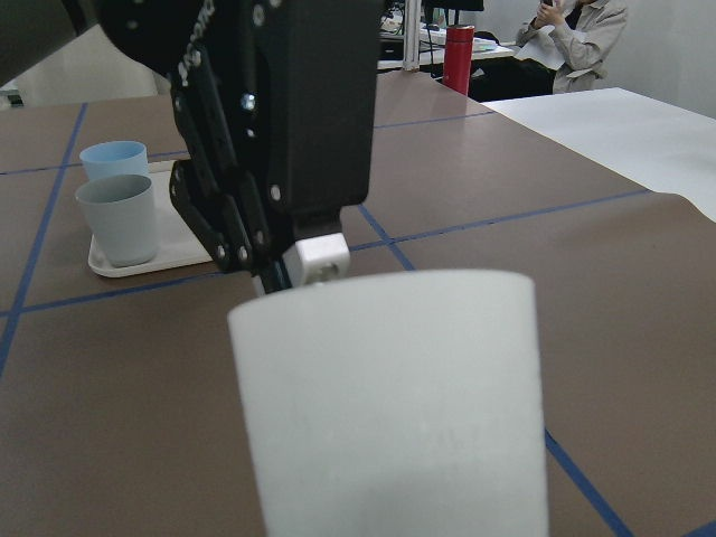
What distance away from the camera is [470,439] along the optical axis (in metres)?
0.112

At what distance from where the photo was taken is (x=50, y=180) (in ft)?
2.572

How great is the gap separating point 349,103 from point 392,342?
85 millimetres

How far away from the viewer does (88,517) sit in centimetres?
33.0

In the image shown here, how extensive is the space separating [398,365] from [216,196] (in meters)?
0.131

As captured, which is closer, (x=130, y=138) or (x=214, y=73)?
(x=214, y=73)

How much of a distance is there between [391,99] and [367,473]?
1113mm

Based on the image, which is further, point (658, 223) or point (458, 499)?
point (658, 223)

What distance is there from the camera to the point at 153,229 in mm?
578

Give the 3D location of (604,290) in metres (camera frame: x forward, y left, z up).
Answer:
(0.529, -0.251, -0.024)

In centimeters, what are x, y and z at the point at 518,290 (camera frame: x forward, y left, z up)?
(12.2, -3.8, -0.6)

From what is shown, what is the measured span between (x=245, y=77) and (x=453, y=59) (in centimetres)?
116.5

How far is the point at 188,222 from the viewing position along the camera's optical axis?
233mm

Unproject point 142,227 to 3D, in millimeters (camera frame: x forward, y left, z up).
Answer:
(558, 234, 42)

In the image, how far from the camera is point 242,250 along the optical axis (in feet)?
0.657

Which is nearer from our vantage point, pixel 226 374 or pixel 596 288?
pixel 226 374

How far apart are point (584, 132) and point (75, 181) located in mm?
1093

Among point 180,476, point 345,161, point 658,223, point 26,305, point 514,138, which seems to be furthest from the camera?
point 514,138

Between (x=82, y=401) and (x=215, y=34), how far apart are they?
1.133ft

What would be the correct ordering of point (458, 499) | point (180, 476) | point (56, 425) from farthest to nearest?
point (56, 425) > point (180, 476) > point (458, 499)

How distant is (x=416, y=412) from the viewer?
10.8 centimetres

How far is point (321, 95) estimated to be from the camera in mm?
156

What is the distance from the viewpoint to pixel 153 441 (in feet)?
1.243
